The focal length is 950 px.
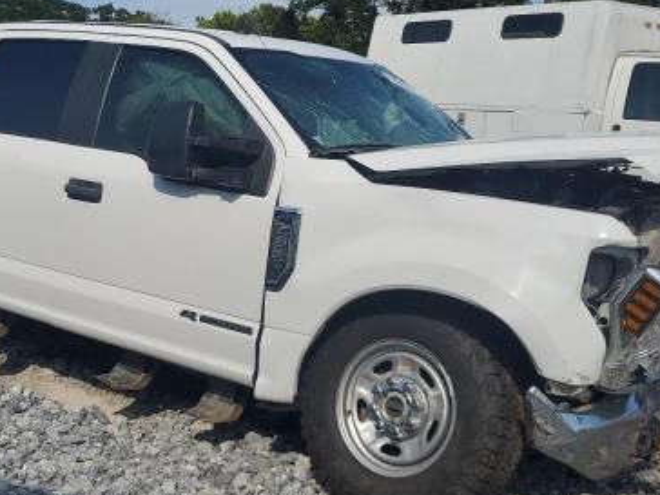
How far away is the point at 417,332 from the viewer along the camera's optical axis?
3719 millimetres

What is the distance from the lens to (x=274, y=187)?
405cm

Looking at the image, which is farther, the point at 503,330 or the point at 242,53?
the point at 242,53

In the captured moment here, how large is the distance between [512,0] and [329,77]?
20.1 m

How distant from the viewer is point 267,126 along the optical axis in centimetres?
416

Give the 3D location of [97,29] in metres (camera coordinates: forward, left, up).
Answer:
(4.96, 1.24, 1.16)

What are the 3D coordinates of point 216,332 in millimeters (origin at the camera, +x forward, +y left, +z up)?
(4210, 505, -379)

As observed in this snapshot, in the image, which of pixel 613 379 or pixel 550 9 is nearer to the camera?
pixel 613 379

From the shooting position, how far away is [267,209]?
4.04 metres

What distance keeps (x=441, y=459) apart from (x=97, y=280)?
1909 mm

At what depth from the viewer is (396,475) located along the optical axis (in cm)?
381

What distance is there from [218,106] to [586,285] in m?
1.84

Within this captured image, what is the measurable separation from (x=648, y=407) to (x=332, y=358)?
1.27m

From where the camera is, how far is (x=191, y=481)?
423 cm

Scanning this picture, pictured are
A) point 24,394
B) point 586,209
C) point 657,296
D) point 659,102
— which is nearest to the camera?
point 657,296

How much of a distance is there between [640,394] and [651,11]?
25.5 ft

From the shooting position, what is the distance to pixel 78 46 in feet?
16.3

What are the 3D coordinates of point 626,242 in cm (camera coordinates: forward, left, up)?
(353, -106, 2)

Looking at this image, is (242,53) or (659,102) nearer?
(242,53)

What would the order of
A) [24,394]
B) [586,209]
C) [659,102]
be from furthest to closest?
[659,102] > [24,394] > [586,209]

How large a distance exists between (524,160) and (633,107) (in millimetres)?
7032

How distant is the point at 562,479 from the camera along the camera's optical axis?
448cm

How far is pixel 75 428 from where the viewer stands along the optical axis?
4.73m
